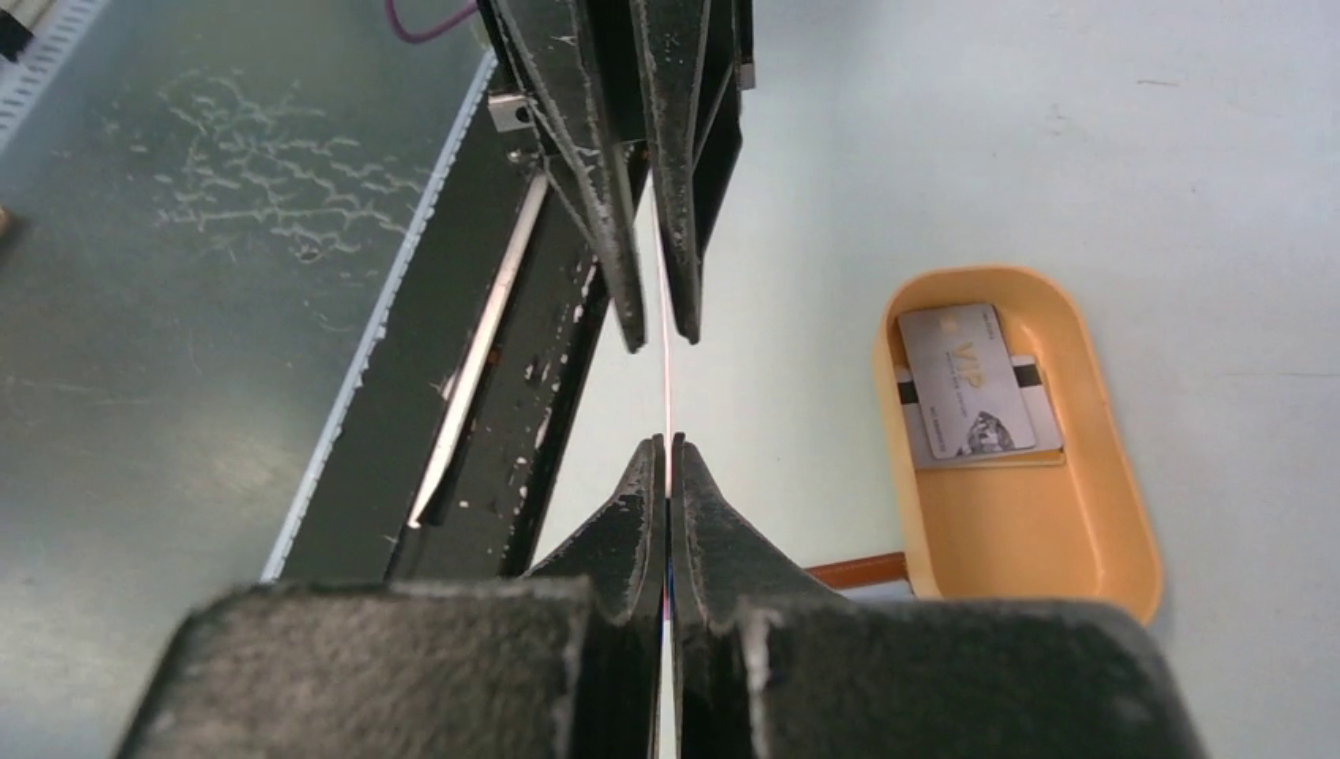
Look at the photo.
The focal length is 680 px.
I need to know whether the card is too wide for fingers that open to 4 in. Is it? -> nope
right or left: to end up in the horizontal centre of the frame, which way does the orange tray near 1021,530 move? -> left
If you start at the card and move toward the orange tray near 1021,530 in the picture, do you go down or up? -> down
